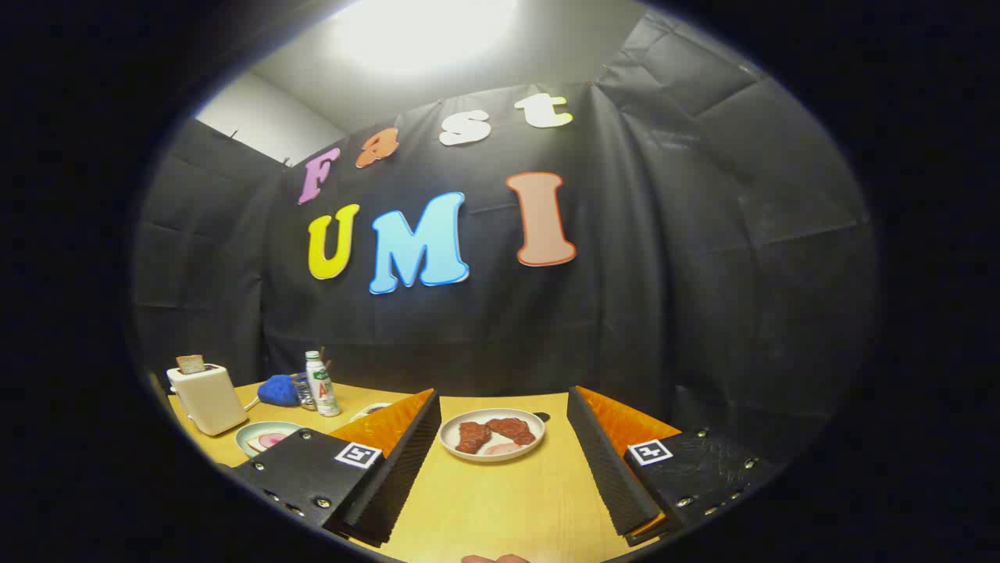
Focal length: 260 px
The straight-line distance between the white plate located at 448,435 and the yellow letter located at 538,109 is 1.14 metres.
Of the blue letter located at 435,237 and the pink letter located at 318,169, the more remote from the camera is the pink letter.
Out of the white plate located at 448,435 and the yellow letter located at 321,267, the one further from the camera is the yellow letter.
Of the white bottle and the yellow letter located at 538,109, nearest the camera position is the white bottle.
